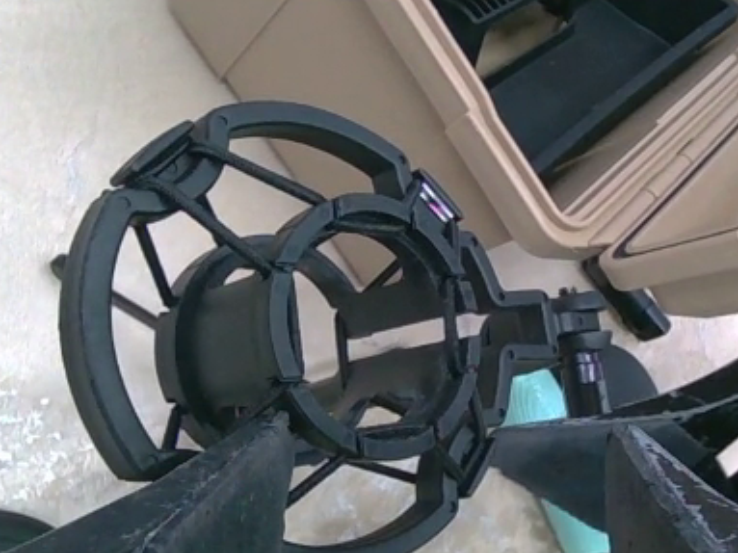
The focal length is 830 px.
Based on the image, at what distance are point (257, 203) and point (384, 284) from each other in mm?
295

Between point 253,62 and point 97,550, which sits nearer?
point 97,550

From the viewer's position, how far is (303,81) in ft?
1.363

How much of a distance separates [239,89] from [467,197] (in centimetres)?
16.1

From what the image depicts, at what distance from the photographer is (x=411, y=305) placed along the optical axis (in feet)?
0.577

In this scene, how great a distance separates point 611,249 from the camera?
1.085 feet

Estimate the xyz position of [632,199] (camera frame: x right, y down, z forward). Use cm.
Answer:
(11.8, -3.4, 35.8)

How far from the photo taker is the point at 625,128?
444mm

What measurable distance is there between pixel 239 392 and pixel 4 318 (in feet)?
0.894

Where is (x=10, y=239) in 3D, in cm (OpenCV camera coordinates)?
(-16.0, -1.6, 40.1)

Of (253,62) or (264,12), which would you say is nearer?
(264,12)

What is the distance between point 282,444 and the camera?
13.7 cm

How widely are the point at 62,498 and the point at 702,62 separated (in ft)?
1.432

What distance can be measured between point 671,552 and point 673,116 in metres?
0.357

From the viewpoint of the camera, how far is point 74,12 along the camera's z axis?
44.6 cm

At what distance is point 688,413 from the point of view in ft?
0.916

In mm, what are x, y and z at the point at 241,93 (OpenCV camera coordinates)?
(-67, -98, 464)

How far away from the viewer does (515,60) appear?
1.669 ft

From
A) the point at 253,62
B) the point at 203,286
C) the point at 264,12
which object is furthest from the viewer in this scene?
the point at 253,62

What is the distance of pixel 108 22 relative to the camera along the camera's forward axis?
454 mm

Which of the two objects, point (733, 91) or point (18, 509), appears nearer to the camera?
point (18, 509)

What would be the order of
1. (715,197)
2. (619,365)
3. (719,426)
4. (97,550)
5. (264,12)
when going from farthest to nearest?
(619,365)
(264,12)
(715,197)
(719,426)
(97,550)

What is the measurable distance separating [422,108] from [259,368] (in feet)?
0.749
